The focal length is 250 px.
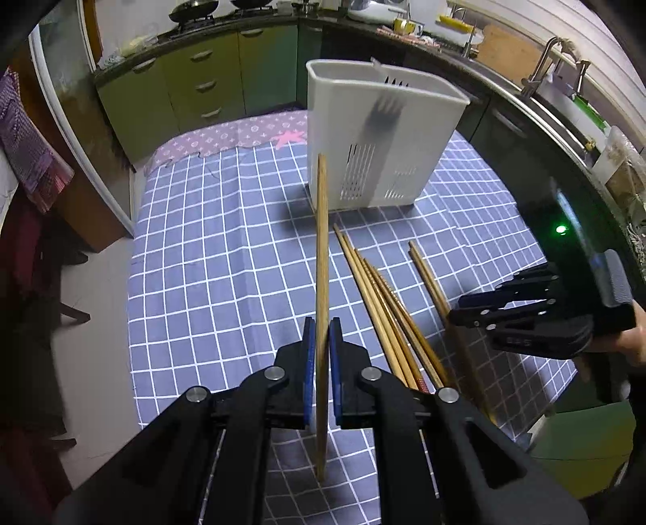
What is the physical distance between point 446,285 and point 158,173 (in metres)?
0.426

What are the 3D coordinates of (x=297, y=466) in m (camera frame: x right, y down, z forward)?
(-0.019, 0.172, 0.159)

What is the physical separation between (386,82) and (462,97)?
75 mm

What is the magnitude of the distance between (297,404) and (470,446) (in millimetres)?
54

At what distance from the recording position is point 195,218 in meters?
0.269

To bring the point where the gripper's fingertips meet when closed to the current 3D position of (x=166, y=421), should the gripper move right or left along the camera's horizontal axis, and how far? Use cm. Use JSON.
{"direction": "left", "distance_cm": 4.5}

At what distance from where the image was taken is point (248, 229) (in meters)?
0.265

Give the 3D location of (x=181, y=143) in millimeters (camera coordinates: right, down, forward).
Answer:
(-237, -206, 341)

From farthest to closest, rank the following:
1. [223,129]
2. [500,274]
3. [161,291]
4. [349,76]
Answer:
1. [223,129]
2. [500,274]
3. [161,291]
4. [349,76]

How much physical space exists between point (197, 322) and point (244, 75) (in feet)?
5.374

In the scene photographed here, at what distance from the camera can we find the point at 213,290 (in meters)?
0.230

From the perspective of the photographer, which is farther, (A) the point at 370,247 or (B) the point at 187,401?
(A) the point at 370,247

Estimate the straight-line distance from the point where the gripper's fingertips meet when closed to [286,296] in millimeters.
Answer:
108

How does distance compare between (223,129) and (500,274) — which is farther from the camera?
(223,129)

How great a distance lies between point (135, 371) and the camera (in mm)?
181

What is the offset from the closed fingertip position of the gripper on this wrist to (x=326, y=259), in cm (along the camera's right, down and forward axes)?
(0.3, -3.7, 0.2)

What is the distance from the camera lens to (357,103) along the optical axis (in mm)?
159

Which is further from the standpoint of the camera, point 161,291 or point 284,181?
point 284,181

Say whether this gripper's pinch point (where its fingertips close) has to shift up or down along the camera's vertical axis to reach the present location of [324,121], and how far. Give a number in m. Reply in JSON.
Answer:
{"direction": "up", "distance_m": 0.148}

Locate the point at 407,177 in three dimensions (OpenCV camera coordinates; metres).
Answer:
(0.094, -0.095, 0.247)

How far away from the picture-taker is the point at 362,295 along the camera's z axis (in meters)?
0.236

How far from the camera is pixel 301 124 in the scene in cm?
36.9

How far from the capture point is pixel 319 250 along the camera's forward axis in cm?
13.3

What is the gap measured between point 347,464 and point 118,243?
1467 millimetres

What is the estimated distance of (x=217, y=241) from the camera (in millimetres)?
256

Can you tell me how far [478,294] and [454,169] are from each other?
0.241m

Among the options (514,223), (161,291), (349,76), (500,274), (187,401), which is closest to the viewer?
(187,401)
